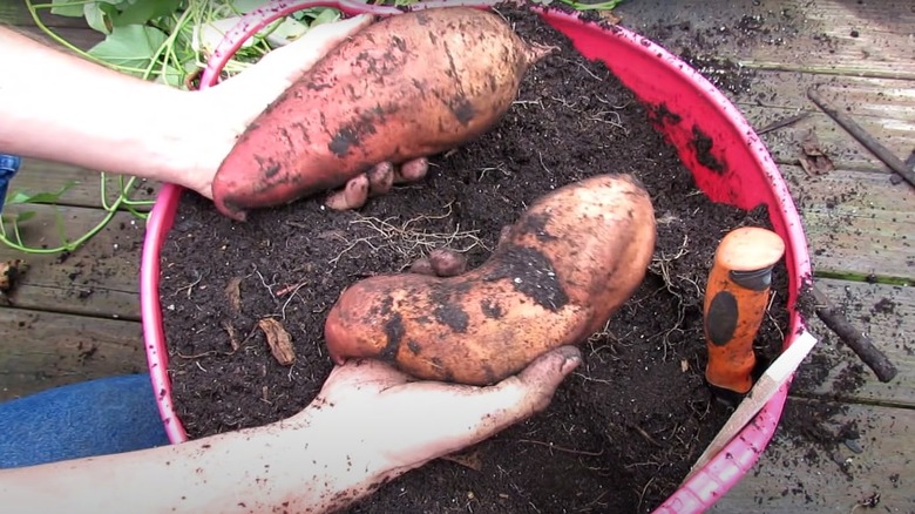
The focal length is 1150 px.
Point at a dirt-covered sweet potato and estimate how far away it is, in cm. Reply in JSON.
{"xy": [379, 106], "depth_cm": 78.6}
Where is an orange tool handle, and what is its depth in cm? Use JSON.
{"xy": [738, 304], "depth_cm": 67.8}
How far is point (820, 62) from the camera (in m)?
1.03
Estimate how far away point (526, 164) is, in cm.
86.0
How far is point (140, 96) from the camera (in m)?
0.80
